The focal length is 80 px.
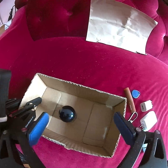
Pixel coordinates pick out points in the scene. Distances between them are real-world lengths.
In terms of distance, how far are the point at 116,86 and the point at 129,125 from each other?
16.2cm

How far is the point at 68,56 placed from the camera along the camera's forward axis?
27.8 centimetres

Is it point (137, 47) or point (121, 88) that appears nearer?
point (121, 88)

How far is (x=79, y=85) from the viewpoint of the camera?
0.15 m

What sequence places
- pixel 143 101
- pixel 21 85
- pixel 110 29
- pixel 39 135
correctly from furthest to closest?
pixel 110 29
pixel 21 85
pixel 143 101
pixel 39 135

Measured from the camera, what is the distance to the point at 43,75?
6.34 inches

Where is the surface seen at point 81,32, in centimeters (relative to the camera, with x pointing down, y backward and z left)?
(-26.9, -34.3, 1.4)

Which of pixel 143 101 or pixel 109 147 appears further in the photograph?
pixel 143 101

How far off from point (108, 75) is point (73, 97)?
12.4cm

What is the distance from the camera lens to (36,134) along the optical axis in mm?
63

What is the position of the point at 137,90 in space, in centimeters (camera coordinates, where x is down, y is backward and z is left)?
(1.8, -21.3, -17.4)

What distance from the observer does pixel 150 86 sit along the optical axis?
21.8cm

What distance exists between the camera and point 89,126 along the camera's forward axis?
0.559ft

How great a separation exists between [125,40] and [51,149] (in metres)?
0.50

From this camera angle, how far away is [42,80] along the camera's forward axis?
18.8 centimetres

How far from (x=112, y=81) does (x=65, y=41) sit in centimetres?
28.6

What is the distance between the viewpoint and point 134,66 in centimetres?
25.4
